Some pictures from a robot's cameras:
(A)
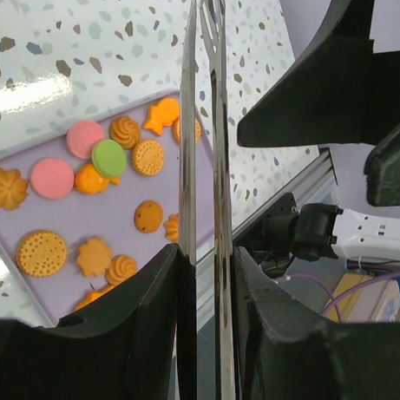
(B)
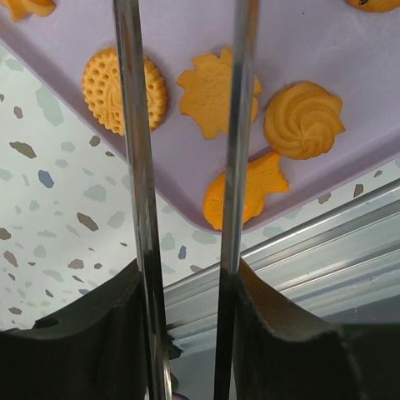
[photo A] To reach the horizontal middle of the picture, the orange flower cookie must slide right.
